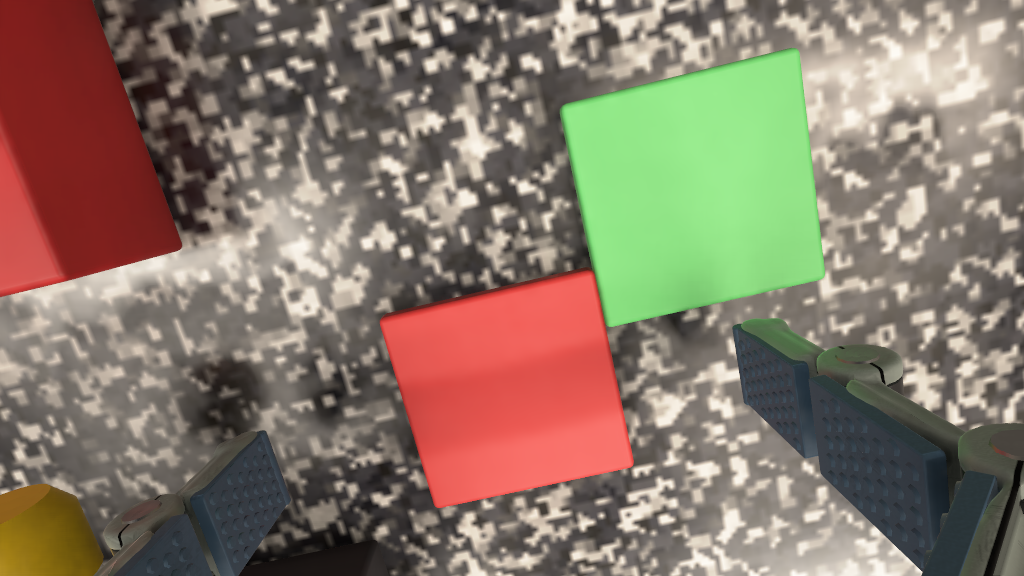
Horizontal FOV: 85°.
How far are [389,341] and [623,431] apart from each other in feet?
0.269

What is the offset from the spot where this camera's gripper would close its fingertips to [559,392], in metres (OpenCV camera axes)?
(0.018, -0.004, 0.017)

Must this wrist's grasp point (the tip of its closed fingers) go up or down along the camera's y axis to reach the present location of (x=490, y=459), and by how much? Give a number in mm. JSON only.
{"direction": "down", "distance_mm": 20}

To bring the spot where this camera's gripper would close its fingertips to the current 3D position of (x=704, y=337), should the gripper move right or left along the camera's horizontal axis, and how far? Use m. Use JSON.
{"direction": "right", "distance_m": 0.066}

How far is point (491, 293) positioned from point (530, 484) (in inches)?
2.65

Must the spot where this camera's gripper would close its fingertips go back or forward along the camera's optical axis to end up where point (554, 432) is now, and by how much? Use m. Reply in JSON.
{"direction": "forward", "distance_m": 0.020}

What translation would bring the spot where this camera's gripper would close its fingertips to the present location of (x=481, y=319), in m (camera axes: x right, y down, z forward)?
(-0.007, -0.028, 0.011)

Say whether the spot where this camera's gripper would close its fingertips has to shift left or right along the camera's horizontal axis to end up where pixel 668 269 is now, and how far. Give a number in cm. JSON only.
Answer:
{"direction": "right", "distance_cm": 5.1}

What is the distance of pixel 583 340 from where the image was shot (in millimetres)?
179

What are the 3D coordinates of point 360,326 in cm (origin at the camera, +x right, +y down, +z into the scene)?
(-5.0, 1.3, 18.6)

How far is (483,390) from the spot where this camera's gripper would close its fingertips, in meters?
0.018

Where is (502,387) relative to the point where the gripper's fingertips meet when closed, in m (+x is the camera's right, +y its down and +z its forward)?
(-0.001, -0.005, 0.016)

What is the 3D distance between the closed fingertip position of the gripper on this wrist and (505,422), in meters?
0.020

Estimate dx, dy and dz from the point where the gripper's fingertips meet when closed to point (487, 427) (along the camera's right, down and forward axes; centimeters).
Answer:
(-0.6, 0.9, 1.9)

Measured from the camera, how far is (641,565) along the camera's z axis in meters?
0.206

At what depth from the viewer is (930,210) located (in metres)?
0.178

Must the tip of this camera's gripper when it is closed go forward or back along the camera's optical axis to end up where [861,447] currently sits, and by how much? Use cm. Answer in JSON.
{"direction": "back", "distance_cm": 6.2}

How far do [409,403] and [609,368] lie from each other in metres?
0.066

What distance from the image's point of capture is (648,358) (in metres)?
0.189

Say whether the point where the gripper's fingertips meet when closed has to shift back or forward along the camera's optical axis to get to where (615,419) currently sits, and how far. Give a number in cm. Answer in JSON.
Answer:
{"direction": "forward", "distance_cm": 1.9}
